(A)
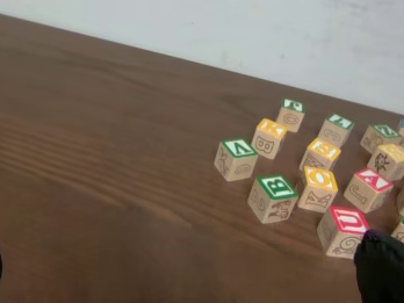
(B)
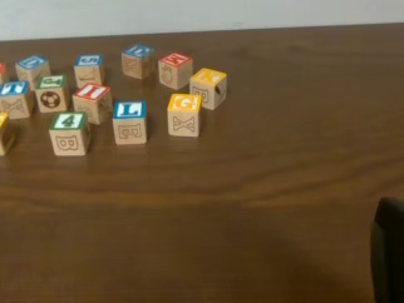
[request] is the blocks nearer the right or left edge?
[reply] left
